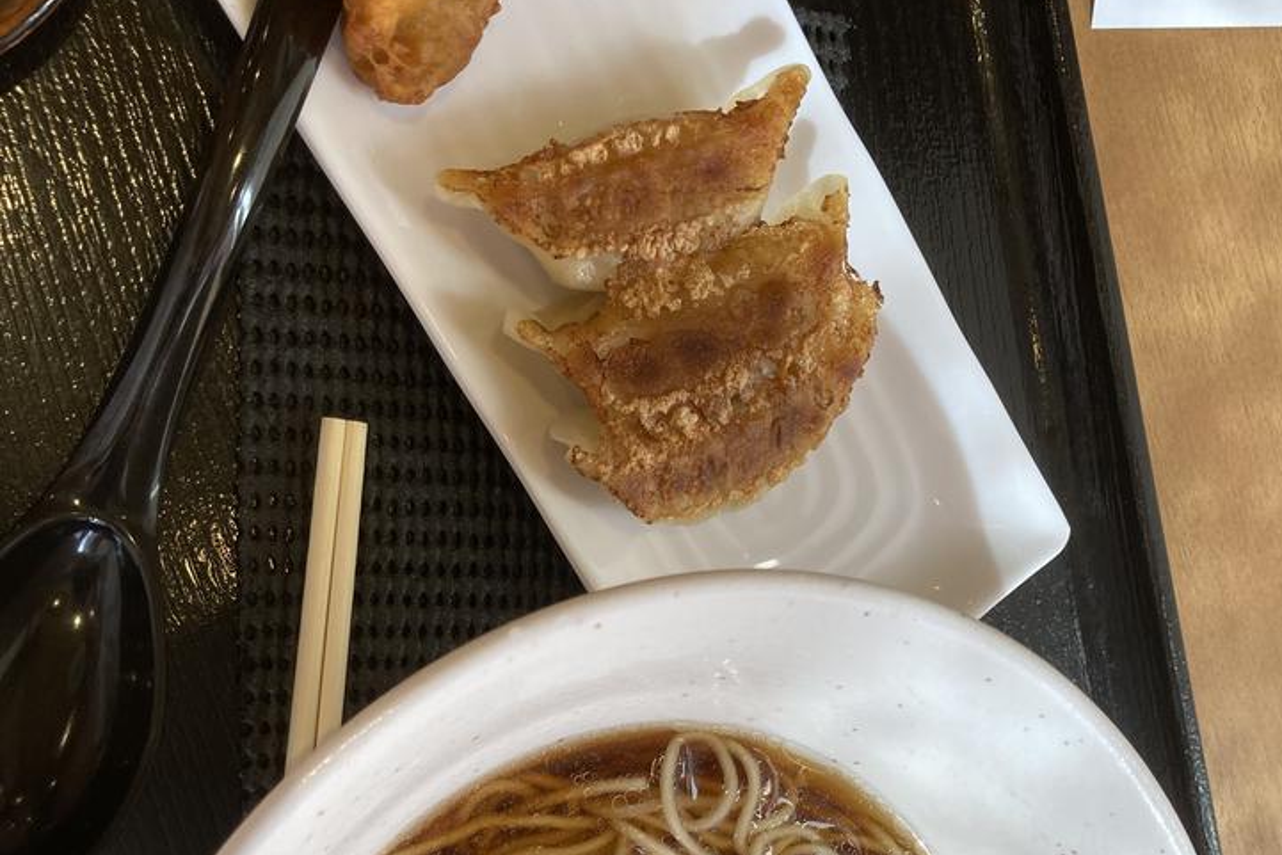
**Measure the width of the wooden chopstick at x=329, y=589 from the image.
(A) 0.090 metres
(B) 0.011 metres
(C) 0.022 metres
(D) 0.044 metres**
(B)

